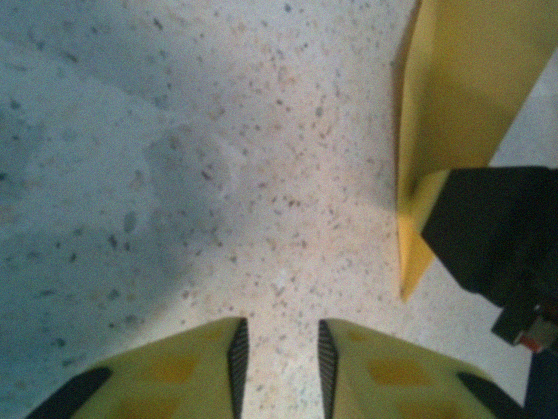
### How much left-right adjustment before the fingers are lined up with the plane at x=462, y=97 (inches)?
Right 3.8 in.

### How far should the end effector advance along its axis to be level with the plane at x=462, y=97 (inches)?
5.0 in.

